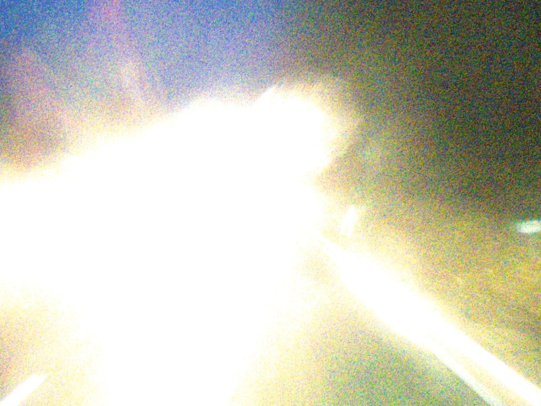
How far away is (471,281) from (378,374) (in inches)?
260

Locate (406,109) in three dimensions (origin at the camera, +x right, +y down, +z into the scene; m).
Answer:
(5.63, -3.69, 38.12)

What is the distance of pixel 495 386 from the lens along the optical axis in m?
7.12

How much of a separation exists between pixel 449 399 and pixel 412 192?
24.5 metres

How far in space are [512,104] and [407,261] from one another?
6.03 metres

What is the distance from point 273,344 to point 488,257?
21.7 feet

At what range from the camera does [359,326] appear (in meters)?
10.3

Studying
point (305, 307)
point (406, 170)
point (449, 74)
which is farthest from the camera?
point (406, 170)

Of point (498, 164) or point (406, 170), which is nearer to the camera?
point (498, 164)

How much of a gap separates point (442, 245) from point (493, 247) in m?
3.10

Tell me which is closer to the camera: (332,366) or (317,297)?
(332,366)

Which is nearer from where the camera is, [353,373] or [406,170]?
[353,373]

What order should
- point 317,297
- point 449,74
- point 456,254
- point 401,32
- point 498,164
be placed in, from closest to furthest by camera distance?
point 317,297, point 456,254, point 498,164, point 449,74, point 401,32

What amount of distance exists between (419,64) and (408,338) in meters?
27.2

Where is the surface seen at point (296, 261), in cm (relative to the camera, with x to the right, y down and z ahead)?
(52, 112, 1861)

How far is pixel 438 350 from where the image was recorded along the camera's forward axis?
28.4 feet

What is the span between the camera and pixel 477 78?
2627 centimetres

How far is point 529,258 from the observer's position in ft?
41.4

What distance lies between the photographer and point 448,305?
10936mm

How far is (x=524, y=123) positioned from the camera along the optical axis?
21.6 m

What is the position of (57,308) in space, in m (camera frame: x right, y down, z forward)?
(-2.61, 1.23, 11.39)

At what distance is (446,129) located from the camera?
3251cm

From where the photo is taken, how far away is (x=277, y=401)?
21.7 ft
